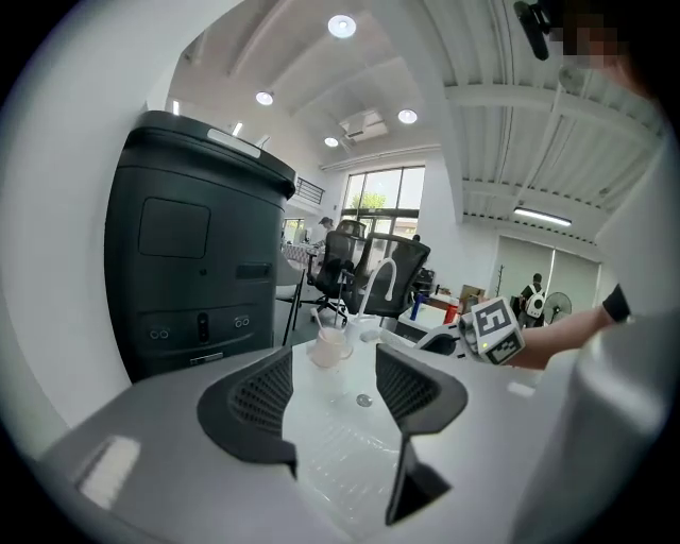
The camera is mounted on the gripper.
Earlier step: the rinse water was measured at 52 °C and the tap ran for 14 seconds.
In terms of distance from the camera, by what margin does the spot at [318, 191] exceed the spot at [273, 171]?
The spot at [318, 191] is more remote from the camera than the spot at [273, 171] by 6.30 meters.
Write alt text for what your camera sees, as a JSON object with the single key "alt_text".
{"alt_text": "Fisheye view past two black ridged gripper jaws toward a white basin with a cup and a curved faucet, with office chairs and a large window in the background."}
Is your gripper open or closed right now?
It's open.
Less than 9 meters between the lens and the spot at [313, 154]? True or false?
true
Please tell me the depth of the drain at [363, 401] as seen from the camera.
The camera is separated from the drain at [363, 401] by 0.35 meters.
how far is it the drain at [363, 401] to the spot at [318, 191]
The drain at [363, 401] and the spot at [318, 191] are 7.43 meters apart.
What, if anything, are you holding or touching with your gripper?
Nothing appears to be held, as the space between the jaws is empty.
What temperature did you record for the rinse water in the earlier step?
52 °C
